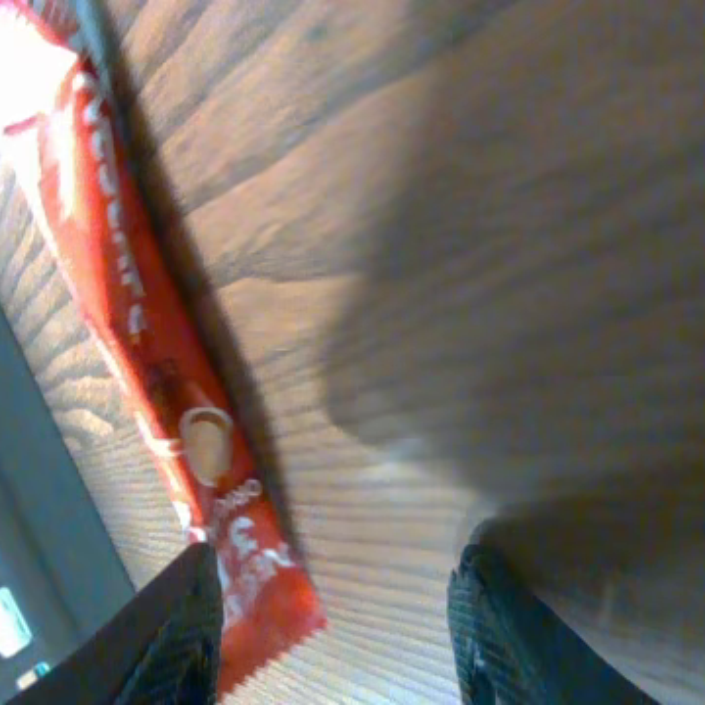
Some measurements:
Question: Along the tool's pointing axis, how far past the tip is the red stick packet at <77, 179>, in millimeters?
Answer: Around 52 millimeters

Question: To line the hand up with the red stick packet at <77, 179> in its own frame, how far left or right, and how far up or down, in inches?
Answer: 1.9 inches left; 1.9 inches up

